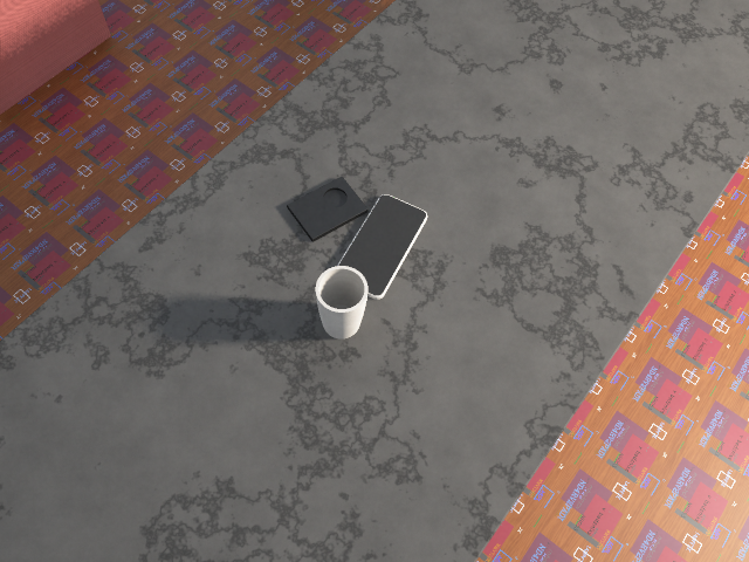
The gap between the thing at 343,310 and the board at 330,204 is 0.096 metres.
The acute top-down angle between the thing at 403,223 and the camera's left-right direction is 63°.
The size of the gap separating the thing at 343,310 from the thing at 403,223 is 0.023 metres.
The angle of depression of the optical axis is 62°.
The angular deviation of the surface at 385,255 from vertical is 90°.
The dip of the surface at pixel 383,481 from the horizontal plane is 0°.
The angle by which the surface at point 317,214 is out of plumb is 90°.
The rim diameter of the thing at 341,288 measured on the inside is 0.052 metres.
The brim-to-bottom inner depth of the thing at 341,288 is 0.084 metres.
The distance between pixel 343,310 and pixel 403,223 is 0.204 metres.
